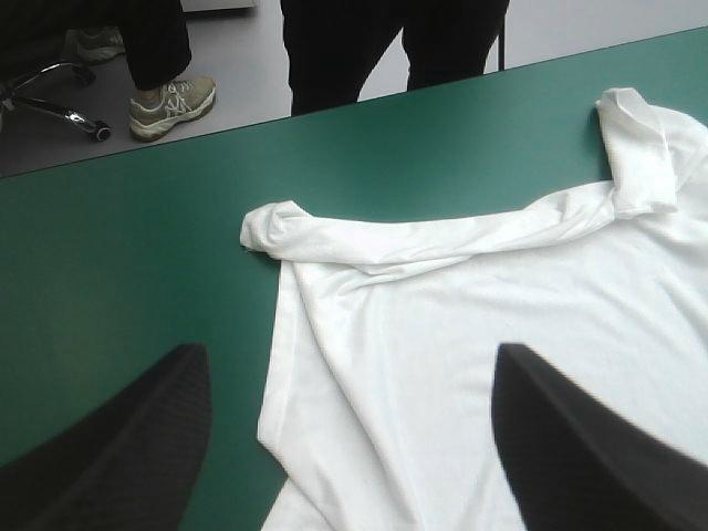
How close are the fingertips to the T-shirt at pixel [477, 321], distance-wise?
40 cm

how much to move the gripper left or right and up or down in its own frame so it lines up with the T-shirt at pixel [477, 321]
12 cm to the right, 18 cm down

